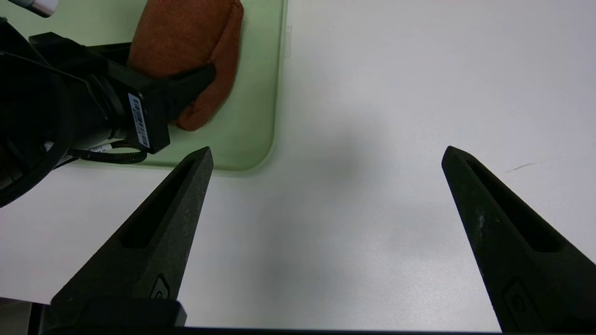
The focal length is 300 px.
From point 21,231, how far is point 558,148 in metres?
0.50

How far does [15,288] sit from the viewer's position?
0.30 meters

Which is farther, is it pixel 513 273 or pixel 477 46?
pixel 477 46

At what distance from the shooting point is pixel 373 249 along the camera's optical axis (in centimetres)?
24.8

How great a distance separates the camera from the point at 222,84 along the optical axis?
258 millimetres

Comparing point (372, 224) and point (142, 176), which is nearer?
point (372, 224)

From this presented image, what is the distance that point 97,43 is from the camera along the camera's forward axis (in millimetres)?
309

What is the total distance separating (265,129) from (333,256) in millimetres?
125

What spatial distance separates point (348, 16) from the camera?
0.881ft

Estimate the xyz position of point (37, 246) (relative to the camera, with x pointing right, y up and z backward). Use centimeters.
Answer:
(-26.7, -7.9, -30.3)

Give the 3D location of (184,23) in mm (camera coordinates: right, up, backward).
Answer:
(-87, 110, -226)

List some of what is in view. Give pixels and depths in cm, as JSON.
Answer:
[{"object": "towel", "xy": [186, 32], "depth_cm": 22.7}]

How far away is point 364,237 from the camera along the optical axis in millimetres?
250

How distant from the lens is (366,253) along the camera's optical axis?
9.80 inches

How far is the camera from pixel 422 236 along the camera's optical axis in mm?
243

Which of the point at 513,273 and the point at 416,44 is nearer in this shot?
the point at 513,273

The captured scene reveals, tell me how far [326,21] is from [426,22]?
86 millimetres

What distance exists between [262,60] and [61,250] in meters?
0.27
